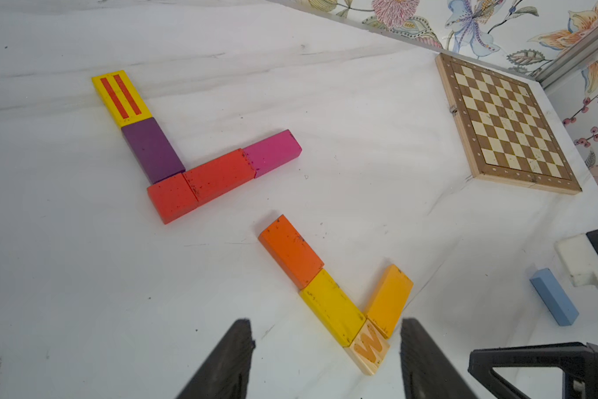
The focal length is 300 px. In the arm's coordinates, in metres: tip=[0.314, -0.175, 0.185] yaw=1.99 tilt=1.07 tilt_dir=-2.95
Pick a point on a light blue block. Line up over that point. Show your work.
Light blue block: pixel (555, 297)
Going straight down, the gripper lands at: (243, 355)
Offset right in the picture ≈ 0.377 m
Offset up in the picture ≈ 0.062 m
Picture right, in the arm's axes = (cos(yaw), sin(yaw)) = (cos(1.99), sin(1.99)) = (-0.407, 0.913)
Picture up, in the arm's axes = (-sin(yaw), cos(yaw)) = (-0.913, -0.407)
Move = offset right · picture right + offset up · picture up = 0.377 · (-0.407, 0.913) + 0.062 · (-0.913, -0.407) = (-0.210, 0.319) m
New position = tip + move = (0.314, -0.175) + (-0.210, 0.319) = (0.104, 0.144) m
Length of the move = √((-0.210)² + 0.319²) = 0.382 m
Already lined up (within 0.02 m)? 0.382 ≥ 0.02, so no
